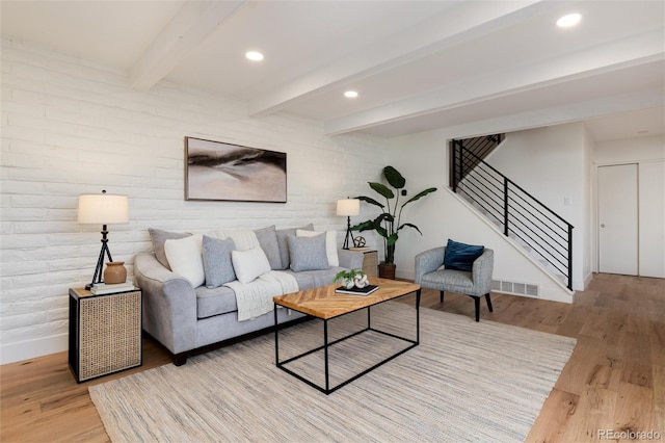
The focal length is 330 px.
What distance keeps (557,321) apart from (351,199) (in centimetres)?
289

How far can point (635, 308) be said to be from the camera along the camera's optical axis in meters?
3.86

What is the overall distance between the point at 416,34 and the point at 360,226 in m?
3.17

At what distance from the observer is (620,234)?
19.2ft

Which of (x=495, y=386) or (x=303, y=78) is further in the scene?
(x=303, y=78)

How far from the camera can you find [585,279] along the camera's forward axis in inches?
194

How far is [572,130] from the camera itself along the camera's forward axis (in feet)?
15.7

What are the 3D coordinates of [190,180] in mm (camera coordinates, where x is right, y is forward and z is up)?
(-1479, 3453, 428)

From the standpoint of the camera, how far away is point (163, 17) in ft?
7.40

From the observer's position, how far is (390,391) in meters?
2.09

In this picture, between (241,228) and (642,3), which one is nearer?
(642,3)

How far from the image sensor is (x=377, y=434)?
5.55 ft

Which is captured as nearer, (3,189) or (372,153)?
(3,189)

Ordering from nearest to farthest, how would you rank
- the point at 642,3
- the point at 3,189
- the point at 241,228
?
the point at 642,3 → the point at 3,189 → the point at 241,228

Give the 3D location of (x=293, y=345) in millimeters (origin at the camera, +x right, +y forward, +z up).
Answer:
(-333, 2832, -1062)

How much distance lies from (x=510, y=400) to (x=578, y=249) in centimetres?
376

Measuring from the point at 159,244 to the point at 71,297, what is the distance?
29.9 inches

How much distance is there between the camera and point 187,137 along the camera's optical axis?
3.44 metres

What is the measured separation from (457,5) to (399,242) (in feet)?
13.8

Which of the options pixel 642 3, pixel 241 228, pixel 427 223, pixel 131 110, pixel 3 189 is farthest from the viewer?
pixel 427 223

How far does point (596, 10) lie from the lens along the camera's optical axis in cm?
219

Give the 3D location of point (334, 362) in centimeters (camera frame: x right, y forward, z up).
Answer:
(1, 250, -106)

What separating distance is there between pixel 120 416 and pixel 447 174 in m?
4.96
